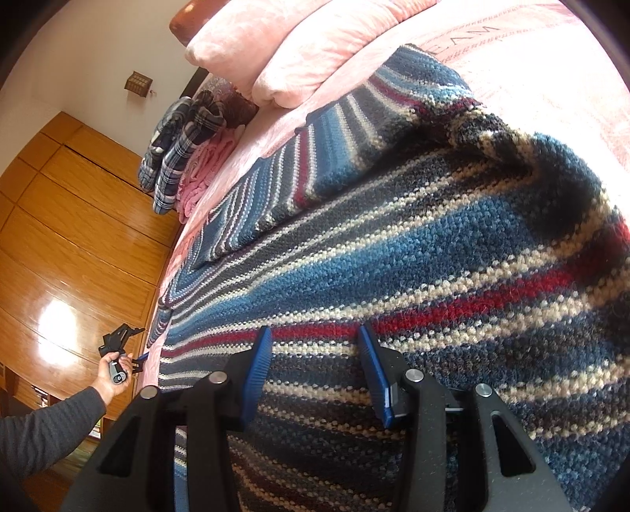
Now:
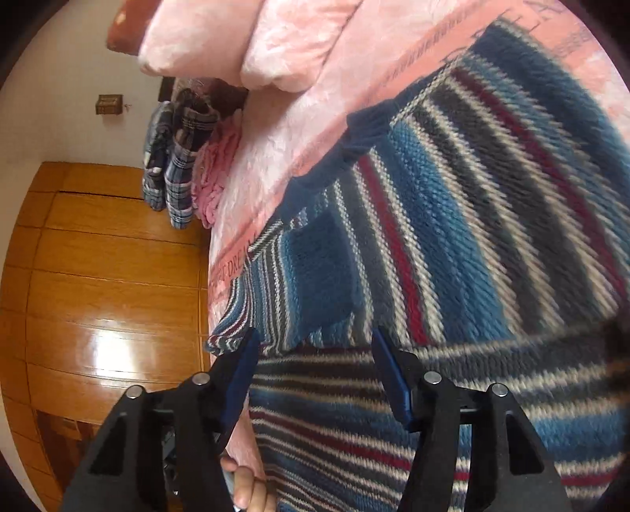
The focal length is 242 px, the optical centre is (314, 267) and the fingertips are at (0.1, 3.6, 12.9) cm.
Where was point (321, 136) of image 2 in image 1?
[290, 132]
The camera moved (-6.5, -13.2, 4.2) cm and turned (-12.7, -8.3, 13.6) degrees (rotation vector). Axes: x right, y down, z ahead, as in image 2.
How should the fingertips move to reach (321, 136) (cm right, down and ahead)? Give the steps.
Same point in image 1: (290, 132)
Lens distortion: too large to triangulate
Depth ≈ 27.9 cm
Right of the camera ≈ 0.8 cm
Down from the camera ≈ -16.9 cm
From the fingertips = (right, down, depth) − fingertips = (0.8, -16.9, 27.9) − (0.1, 3.6, 12.9) = (0.7, -20.5, 15.0) cm
Is that point where the fingertips would close? no
